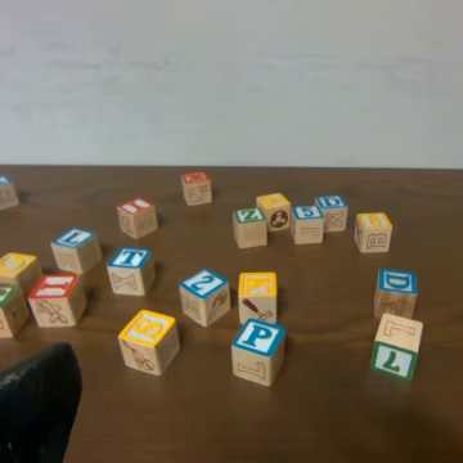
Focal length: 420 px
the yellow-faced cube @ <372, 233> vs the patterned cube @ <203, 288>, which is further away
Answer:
The yellow-faced cube.
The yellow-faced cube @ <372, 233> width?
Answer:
Approximately 0.04 m.
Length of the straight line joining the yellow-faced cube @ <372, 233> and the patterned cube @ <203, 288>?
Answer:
Approximately 0.19 m.
